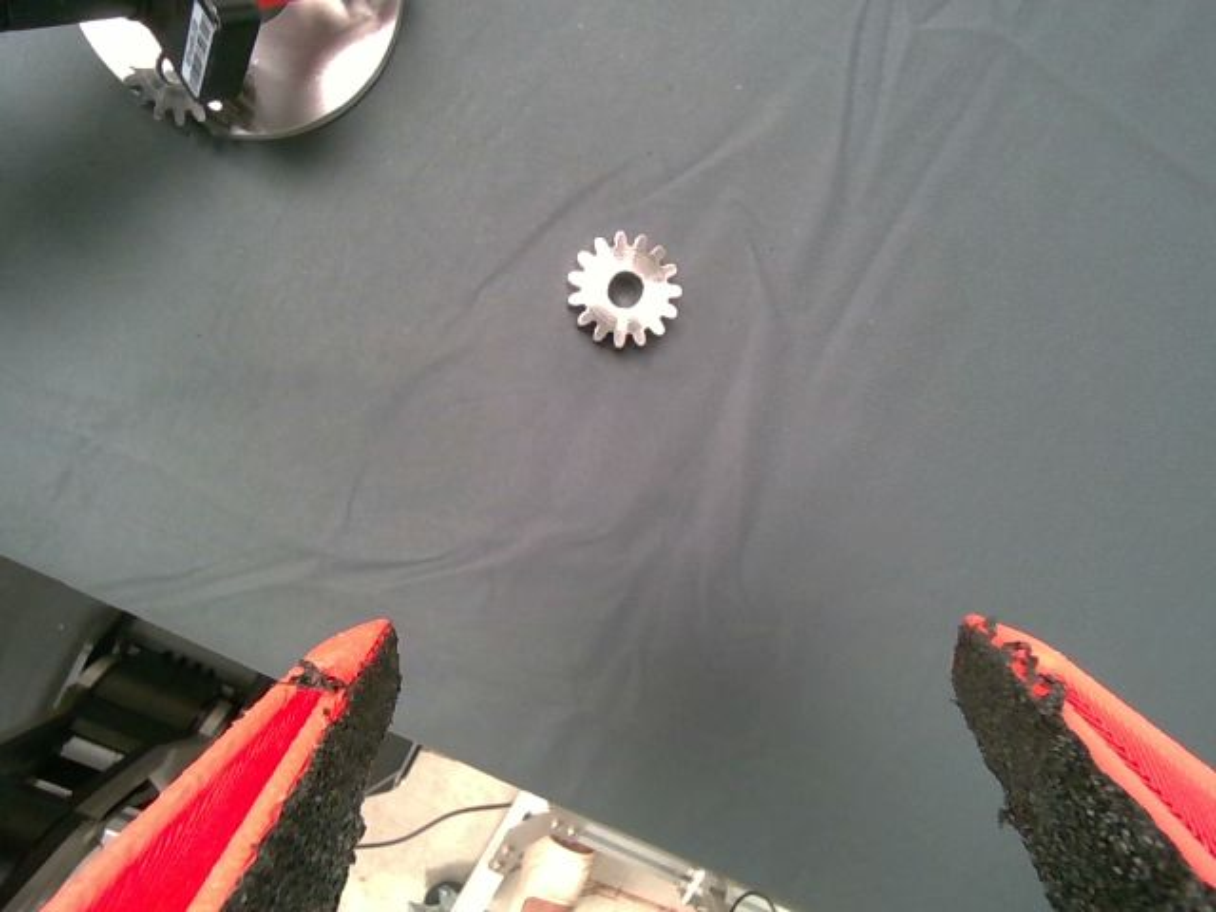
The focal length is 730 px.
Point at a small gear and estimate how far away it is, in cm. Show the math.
Pixel: (627, 289)
Endpoints: (585, 251), (664, 330)
Span in the image = √((664 - 585)² + (330 - 251)²) = 112 px
Real span ≈ 5.0 cm
Distance = focal length · real span / span in the image = 730 · 5.0 / 112 = 32.6 cm
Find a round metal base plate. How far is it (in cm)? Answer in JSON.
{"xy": [323, 52], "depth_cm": 31.7}
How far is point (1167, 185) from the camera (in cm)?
37.5
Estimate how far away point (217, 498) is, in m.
0.34
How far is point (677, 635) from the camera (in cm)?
37.4
